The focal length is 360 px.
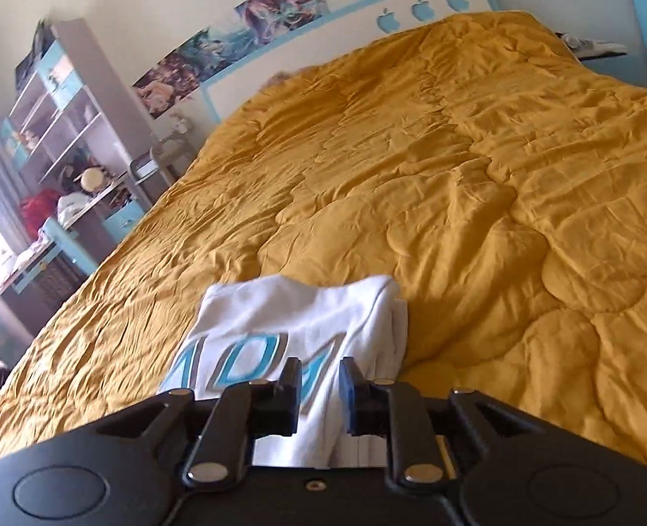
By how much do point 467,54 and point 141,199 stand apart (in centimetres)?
169.7

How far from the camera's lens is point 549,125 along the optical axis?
0.47 metres

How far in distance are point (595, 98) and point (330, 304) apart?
0.63 meters

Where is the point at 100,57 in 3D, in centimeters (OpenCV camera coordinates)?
(-133.9, -127.6, 164.7)

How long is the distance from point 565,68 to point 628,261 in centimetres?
87.1

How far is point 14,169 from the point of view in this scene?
196.1 cm

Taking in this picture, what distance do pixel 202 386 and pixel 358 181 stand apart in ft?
1.31

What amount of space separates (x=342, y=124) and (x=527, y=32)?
78.2 cm

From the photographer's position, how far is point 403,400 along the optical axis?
83 mm

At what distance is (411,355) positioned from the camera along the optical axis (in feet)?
0.83

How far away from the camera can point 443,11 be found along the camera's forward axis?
1265 mm

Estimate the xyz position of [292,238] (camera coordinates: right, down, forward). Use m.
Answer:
(-0.044, -0.035, 0.522)

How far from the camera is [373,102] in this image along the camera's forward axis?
1.16m

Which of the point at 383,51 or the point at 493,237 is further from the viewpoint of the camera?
the point at 383,51

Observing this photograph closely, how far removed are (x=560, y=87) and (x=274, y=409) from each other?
833mm

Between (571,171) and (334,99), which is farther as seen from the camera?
(334,99)

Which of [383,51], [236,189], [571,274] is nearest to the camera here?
[571,274]

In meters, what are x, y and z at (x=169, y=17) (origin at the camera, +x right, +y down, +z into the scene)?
(-0.829, -1.356, 1.527)

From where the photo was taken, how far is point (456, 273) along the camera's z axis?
29.9cm

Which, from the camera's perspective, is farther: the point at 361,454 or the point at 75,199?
the point at 75,199

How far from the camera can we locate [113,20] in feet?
5.05

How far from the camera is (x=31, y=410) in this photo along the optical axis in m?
0.47

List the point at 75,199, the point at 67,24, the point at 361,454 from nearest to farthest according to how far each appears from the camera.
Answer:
the point at 361,454
the point at 67,24
the point at 75,199
